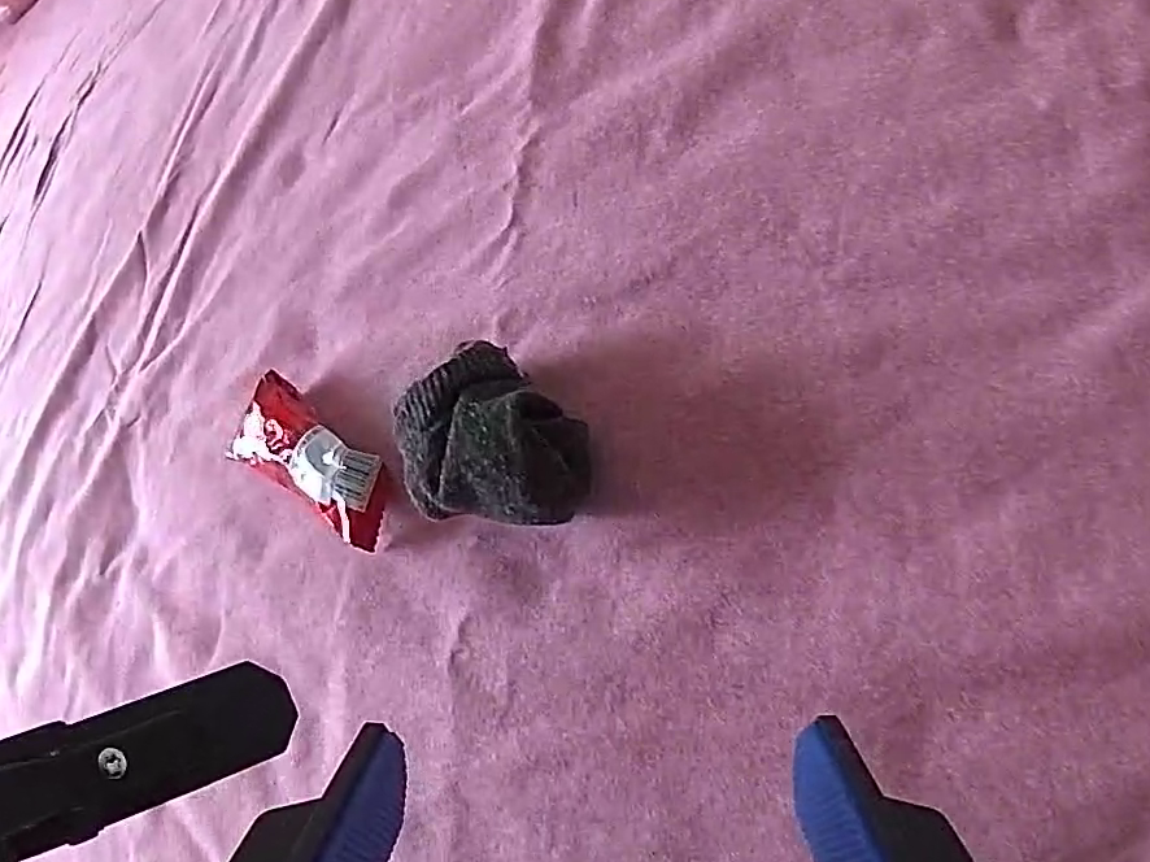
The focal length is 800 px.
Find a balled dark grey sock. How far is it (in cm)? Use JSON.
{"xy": [497, 449], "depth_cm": 24.3}
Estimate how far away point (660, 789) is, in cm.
24.5
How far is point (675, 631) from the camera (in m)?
0.255
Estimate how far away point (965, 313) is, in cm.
23.3
